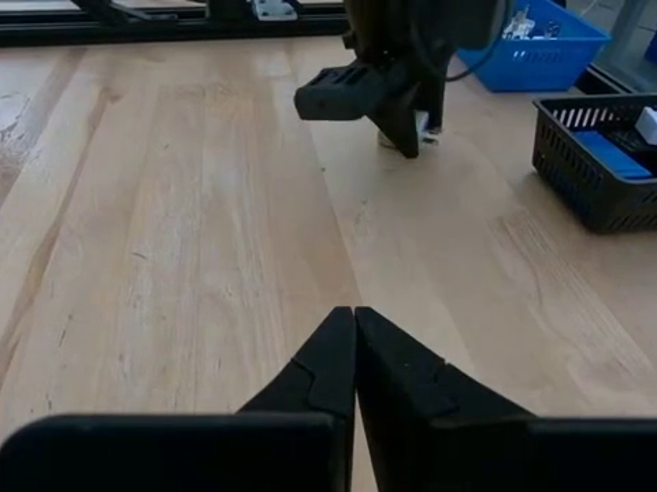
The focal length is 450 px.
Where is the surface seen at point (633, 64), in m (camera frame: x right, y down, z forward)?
(1.869, -1.115, 2.814)

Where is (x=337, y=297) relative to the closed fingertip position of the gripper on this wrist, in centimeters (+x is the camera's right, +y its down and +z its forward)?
(0.0, 1.1, 15.4)

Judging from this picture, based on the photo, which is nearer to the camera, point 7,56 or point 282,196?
point 282,196

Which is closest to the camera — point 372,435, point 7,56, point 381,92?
point 372,435

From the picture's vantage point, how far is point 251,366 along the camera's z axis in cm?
22.7

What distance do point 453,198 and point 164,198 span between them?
21.4cm

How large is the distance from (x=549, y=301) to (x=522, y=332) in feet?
0.110

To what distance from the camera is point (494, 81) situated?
0.467 meters

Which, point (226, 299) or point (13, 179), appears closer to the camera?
point (226, 299)

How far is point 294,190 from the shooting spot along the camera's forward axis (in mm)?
337

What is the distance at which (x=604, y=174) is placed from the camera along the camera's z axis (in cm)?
28.5

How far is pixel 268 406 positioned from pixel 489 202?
1.014 feet

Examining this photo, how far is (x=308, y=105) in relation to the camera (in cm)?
29.4

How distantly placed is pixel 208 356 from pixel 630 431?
0.712 feet

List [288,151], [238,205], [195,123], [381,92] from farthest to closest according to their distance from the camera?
[195,123] → [288,151] → [238,205] → [381,92]

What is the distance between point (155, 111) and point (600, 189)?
37.3 centimetres

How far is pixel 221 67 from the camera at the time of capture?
1.633 feet

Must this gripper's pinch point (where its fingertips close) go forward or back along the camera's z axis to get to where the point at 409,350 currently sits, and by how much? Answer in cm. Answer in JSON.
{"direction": "back", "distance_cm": 2.9}

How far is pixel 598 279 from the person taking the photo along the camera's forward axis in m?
0.284

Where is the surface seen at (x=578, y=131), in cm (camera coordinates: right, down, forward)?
(19.2, -8.8, 35.1)

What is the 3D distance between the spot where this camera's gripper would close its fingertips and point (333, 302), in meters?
0.152

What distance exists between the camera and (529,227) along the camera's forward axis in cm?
31.7

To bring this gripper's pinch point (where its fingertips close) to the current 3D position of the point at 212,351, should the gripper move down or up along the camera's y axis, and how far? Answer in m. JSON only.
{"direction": "down", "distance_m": 0.037}

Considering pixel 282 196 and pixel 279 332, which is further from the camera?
pixel 282 196

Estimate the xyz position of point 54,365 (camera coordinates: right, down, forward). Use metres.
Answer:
(-0.141, 0.062, 0.221)

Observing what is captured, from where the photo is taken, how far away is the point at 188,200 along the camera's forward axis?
32.3 centimetres
